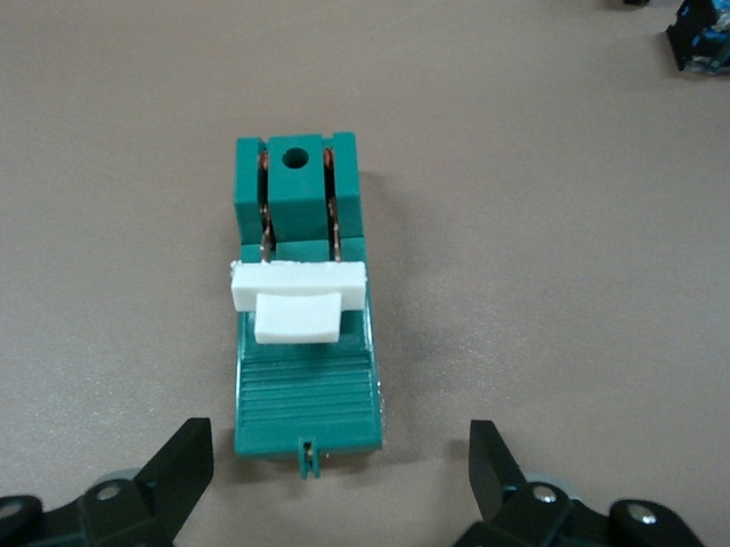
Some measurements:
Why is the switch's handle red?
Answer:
It's white, not red.
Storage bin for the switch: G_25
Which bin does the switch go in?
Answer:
Bin G_25
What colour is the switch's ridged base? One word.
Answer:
Green
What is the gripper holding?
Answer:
The gripper isn't holding anything.
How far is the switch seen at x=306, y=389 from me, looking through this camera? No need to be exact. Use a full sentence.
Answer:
The switch seen at x=306, y=389 appears at a camera distance of 13 centimetres.
